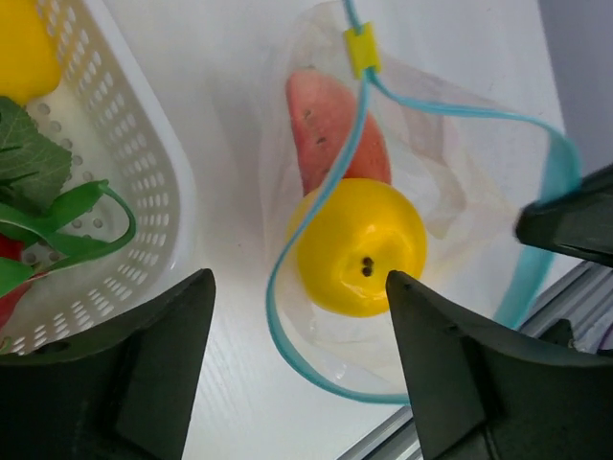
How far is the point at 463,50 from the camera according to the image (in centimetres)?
46.4

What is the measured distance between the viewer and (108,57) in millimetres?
187

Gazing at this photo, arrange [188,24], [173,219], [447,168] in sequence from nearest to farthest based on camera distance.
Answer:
[173,219] < [188,24] < [447,168]

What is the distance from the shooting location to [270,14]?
1.070ft

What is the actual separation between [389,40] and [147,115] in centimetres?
30.6

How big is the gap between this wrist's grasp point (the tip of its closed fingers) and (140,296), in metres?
0.09

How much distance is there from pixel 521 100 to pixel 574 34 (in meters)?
0.20

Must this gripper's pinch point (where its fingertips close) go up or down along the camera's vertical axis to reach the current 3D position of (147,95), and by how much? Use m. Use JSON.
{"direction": "up", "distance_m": 0.090}

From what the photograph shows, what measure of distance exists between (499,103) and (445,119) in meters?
0.12

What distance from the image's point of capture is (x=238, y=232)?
0.30 m

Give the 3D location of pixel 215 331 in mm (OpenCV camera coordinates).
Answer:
(-71, 75, 288)

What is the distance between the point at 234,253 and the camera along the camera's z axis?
0.30 meters

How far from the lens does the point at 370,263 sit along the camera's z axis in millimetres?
189

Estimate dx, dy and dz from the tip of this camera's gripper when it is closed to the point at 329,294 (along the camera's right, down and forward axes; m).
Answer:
(0.013, 0.012, 0.041)

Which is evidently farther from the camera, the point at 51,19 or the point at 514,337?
the point at 51,19

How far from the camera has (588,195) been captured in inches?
5.27

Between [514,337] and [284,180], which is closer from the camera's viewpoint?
[514,337]

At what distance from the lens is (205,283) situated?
0.14 meters

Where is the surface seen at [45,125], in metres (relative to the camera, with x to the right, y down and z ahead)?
(-0.167, -0.069, 0.234)

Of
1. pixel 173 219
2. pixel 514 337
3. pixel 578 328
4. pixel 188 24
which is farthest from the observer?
pixel 578 328

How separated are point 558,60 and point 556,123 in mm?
107

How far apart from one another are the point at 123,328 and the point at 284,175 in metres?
0.25

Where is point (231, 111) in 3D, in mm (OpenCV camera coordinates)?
(-62, -99, 303)

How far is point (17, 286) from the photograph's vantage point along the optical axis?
0.17 metres

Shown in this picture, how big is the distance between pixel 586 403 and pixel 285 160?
296 millimetres

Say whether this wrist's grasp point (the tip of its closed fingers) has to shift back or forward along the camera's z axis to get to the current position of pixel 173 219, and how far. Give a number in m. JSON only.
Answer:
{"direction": "forward", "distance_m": 0.050}

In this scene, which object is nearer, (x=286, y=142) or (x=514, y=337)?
(x=514, y=337)
